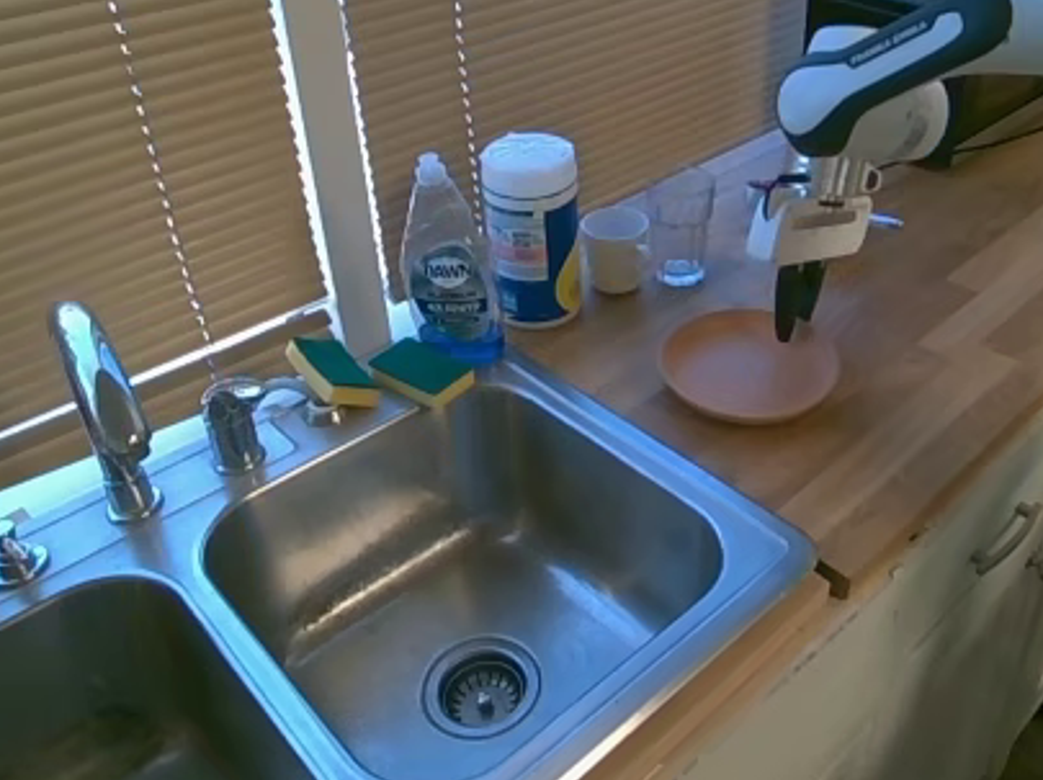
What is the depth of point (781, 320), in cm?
115.5
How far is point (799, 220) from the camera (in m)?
1.094
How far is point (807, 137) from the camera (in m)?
0.967
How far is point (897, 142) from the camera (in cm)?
99.6
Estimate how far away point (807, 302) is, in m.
1.172
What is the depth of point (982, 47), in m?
0.837
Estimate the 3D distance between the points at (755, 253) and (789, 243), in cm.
3.9
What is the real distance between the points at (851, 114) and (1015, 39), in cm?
15.7
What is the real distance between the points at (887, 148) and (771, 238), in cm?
14.9
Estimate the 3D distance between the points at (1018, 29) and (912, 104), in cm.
17.0
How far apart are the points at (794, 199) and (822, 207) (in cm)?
5.3
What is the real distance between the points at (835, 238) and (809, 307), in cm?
8.4
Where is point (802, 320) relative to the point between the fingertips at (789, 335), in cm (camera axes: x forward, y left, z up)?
0.2, -1.5, 1.8
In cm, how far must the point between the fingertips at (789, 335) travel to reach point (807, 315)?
3.1
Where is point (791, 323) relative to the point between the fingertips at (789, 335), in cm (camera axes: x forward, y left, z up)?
-2.8, 0.2, 1.6
